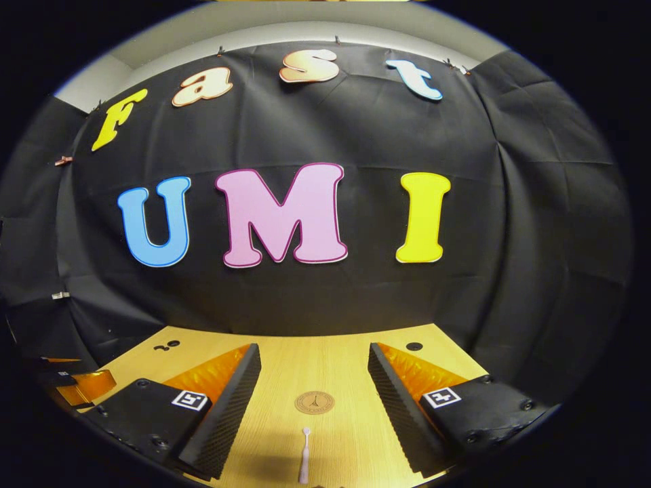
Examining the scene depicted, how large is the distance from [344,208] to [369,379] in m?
0.52

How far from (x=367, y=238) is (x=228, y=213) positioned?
15.61 inches

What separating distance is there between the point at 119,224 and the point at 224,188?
1.436ft

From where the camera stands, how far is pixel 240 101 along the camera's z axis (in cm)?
51.8

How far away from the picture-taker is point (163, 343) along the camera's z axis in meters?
0.53

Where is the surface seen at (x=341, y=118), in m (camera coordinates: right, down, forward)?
(0.057, -0.426, 0.551)

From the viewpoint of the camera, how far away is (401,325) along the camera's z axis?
68.1 centimetres

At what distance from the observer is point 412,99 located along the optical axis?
55.0cm

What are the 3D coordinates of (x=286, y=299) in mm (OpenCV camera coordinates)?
(-117, 194, 635)

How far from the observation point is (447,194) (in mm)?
589

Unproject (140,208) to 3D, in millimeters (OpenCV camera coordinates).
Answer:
(-579, -136, 496)

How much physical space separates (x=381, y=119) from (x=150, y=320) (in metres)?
1.18

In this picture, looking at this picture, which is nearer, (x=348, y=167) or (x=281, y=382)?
(x=281, y=382)

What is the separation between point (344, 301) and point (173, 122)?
2.915 feet

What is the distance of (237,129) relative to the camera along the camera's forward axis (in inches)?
20.83

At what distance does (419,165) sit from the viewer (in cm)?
57.5

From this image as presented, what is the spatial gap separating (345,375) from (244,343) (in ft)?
1.19

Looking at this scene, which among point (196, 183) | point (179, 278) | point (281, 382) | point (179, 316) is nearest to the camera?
point (281, 382)

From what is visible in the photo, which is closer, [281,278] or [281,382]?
[281,382]

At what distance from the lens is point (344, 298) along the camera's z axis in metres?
0.64

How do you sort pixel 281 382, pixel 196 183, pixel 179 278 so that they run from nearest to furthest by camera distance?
pixel 281 382 < pixel 196 183 < pixel 179 278

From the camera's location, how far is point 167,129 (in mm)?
485
